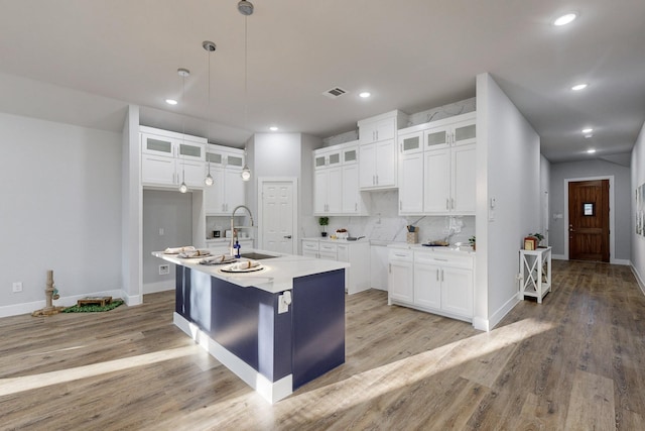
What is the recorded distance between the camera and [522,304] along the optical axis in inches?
178

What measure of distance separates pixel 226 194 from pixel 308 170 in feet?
5.44

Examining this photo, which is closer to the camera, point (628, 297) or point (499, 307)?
point (499, 307)

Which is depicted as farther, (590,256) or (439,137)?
(590,256)

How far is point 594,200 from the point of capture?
27.6 ft

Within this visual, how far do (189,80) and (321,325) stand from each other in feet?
10.5

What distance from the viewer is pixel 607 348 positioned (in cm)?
303

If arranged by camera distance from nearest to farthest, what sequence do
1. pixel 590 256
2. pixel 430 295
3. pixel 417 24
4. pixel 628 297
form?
pixel 417 24, pixel 430 295, pixel 628 297, pixel 590 256

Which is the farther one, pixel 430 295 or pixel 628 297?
pixel 628 297

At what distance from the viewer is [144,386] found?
7.97 ft

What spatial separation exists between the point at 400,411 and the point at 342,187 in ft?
13.1

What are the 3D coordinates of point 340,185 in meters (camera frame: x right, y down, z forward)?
(0.33, -0.56, 5.66)

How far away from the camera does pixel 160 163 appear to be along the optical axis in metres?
4.84

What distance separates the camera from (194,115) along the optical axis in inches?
194

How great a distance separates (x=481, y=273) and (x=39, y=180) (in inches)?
237

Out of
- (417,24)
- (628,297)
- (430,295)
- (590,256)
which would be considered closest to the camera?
(417,24)

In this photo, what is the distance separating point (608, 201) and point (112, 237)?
1152 cm

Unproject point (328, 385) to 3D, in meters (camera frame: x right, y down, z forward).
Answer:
(0.04, 1.34, 2.41)

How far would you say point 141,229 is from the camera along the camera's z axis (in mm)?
4531

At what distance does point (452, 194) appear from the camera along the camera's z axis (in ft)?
13.3

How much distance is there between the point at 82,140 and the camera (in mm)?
4680

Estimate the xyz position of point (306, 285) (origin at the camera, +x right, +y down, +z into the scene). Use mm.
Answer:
(-125, 557, 2451)

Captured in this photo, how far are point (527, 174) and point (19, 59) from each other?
6.95 metres
